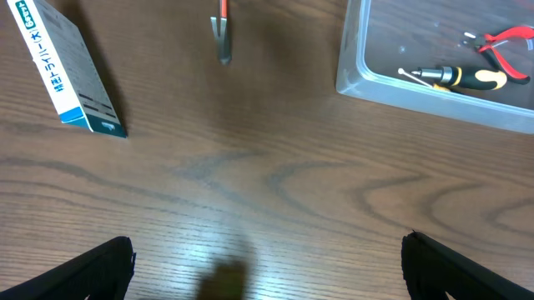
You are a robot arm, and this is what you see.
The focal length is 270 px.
Q: in the gripper's own frame, how should the end effector translate to align with the box located at (51, 33)?
A. right 20.6 cm and down 6.0 cm B. right 20.6 cm and up 6.0 cm C. left 20.6 cm and up 6.0 cm D. left 20.6 cm and down 6.0 cm
C
Tell me the end-effector-frame translation to the screwdriver located at (476, 78).
A. left 27.0 cm, up 0.2 cm and forward 28.5 cm B. right 27.0 cm, up 0.2 cm and forward 28.5 cm
B
Report the distance the box located at (51, 33) lies ahead of the fingertips along the gripper's heading.
A. 20.6 cm B. 41.9 cm
A
